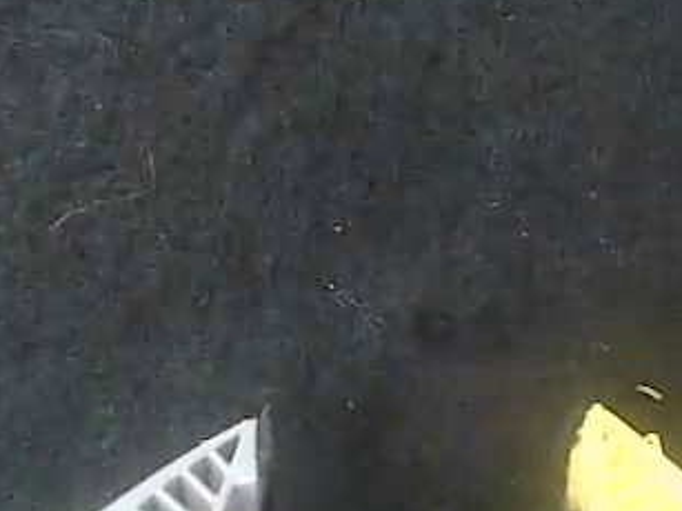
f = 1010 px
From the viewpoint of this photo, the point at column 372, row 394 is 16 cm away.
The segment joining the point at column 547, row 483 and the point at column 132, row 283 has a length of 7 cm.
From the look of it, the point at column 547, row 483 is 15 cm from the camera.
From the viewpoint of this photo, the point at column 23, row 265 is 16 cm away.
The z-distance from the camera to the point at column 312, row 294 is 16 cm.
Seen from the camera, the point at column 132, row 283 lies at a depth of 16 cm.
Seen from the camera, the point at column 312, row 325 lies at a depth of 16 cm.
Relative to the camera, the point at column 454, row 29 sits at a depth of 18 cm.
